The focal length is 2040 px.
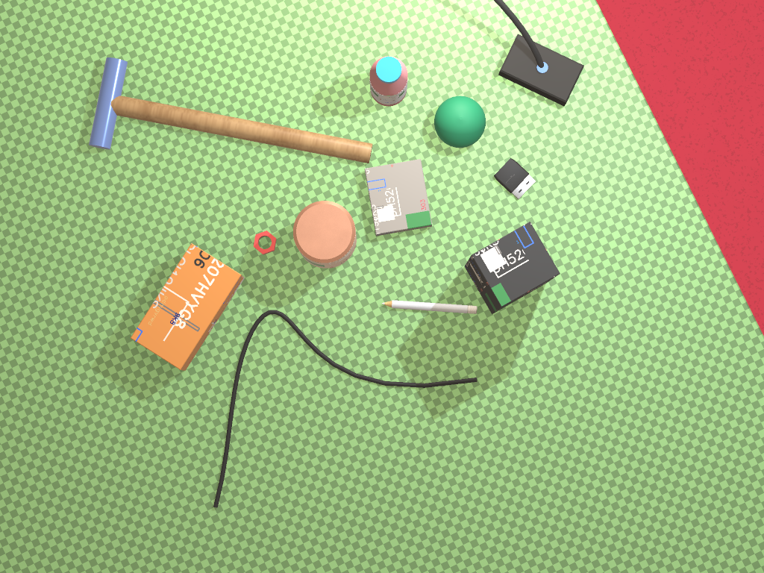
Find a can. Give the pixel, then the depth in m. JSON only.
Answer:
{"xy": [324, 234], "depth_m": 2.414}

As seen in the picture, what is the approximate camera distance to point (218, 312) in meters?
2.47

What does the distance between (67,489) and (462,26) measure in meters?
0.75

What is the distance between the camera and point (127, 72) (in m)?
2.54

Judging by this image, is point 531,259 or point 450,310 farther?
point 450,310

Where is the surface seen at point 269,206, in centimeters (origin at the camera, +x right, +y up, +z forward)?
(-13.9, 9.9, 252.6)

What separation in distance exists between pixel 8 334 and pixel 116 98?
12.60 inches

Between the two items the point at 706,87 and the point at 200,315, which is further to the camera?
the point at 706,87

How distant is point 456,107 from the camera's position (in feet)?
8.11

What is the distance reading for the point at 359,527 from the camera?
2.50 metres

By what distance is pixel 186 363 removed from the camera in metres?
2.47

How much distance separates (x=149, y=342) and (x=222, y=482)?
0.652 ft

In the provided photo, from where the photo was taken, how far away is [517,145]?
253.0 cm

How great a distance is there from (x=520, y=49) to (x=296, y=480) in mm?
595

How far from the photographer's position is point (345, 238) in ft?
7.92

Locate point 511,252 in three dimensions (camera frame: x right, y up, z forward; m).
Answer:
(0.147, 0.038, 2.317)

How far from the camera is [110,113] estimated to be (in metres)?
2.51

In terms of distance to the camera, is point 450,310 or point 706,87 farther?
point 706,87
